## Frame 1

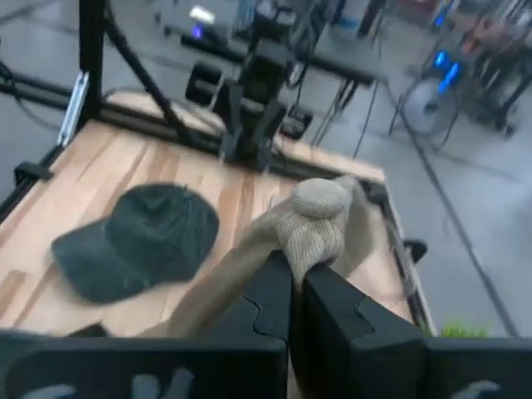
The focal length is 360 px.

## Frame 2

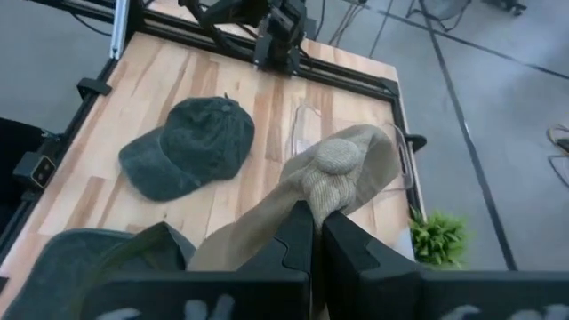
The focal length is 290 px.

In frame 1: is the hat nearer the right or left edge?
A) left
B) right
A
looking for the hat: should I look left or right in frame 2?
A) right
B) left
B
